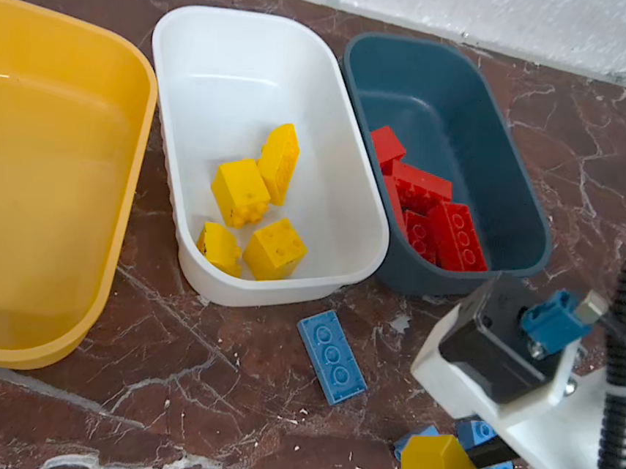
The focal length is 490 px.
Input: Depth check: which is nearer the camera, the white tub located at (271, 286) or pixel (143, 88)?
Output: the white tub located at (271, 286)
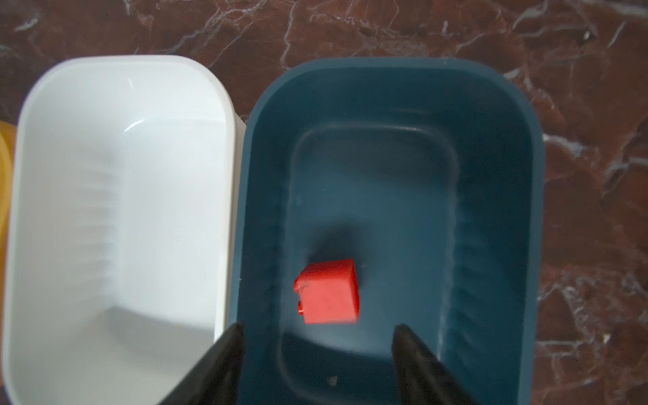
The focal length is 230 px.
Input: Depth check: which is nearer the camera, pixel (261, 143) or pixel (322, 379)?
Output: pixel (261, 143)
